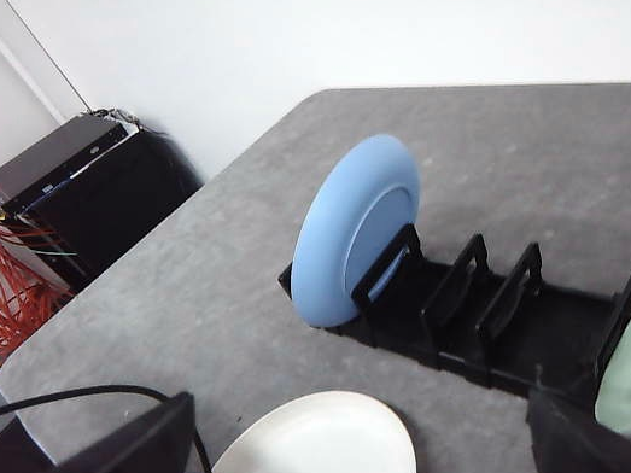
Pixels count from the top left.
Question: For this image, determine the depth of the blue plate at [367, 199]. Round it. Say it as you would aloud.
Answer: forty-seven centimetres

Question: How long would the blue plate at [367, 199] be if I held it up to a ruler? Round it. Say it as you would aloud.
Answer: eighteen centimetres

